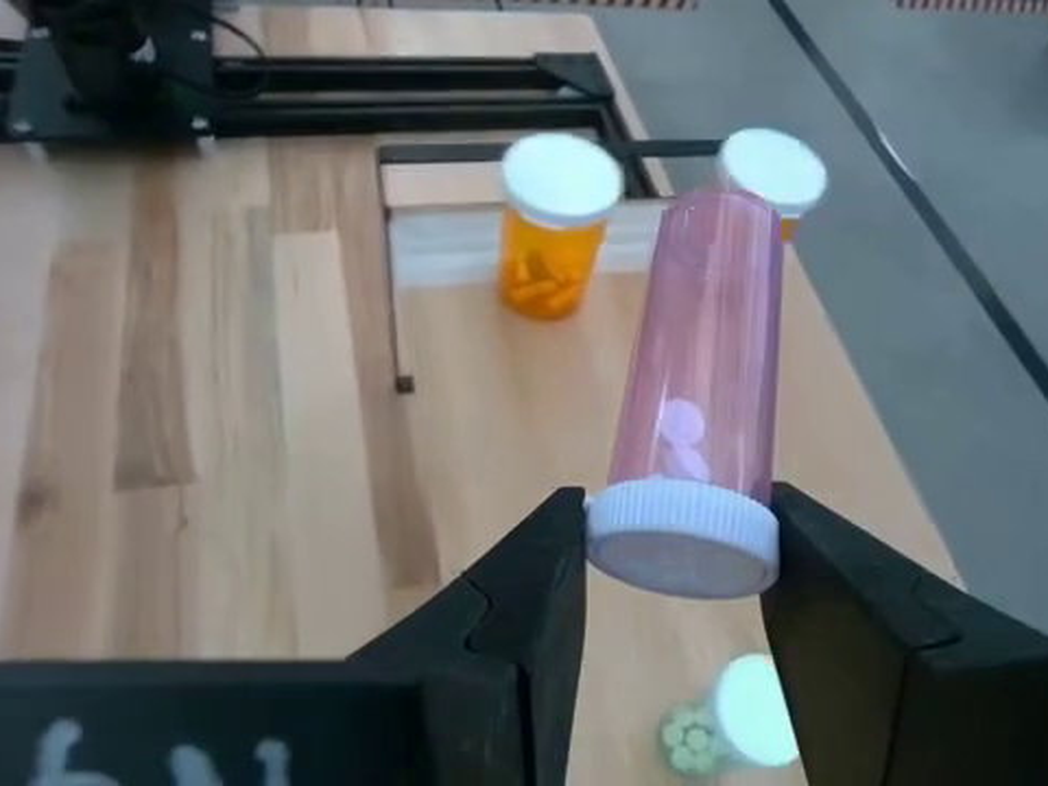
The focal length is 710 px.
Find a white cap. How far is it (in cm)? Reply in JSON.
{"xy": [562, 177], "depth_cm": 26.1}
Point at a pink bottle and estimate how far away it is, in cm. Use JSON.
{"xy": [684, 527], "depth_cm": 8.7}
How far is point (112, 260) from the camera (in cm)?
45.4
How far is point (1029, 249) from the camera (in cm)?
207.7
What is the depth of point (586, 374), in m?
0.297
